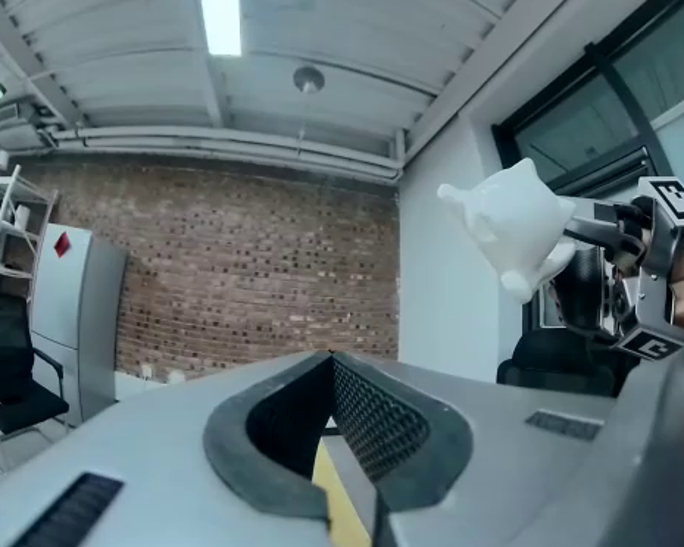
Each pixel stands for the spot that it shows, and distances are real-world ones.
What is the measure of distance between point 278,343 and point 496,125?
97.64 inches

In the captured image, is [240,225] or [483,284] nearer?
[483,284]

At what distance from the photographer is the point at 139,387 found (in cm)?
138.3

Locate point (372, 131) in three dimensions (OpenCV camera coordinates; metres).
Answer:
(0.319, -1.366, 1.879)

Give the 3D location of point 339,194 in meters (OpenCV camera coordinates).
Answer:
(-0.024, -0.774, 2.088)

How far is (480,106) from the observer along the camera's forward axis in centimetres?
116.3

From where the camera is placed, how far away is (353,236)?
2.090 m

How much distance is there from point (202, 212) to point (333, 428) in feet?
7.304

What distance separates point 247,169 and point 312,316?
1.494 m

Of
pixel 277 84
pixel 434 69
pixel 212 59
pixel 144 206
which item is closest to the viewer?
pixel 212 59

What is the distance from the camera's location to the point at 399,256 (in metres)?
2.209

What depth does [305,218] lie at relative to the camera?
1.964m

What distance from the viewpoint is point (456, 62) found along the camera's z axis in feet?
3.458

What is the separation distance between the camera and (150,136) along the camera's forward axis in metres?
1.284

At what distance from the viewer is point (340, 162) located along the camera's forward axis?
1808mm

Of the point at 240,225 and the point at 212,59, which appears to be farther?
the point at 240,225

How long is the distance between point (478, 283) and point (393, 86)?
155.8cm

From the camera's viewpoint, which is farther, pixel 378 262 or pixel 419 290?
pixel 378 262

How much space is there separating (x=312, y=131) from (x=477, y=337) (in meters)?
2.170

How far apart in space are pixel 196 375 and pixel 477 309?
2.121 meters

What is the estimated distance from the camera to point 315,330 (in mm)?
1897

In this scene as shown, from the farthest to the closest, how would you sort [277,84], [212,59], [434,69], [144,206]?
[144,206], [277,84], [434,69], [212,59]

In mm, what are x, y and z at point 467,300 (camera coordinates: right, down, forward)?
(814, 192, 1369)
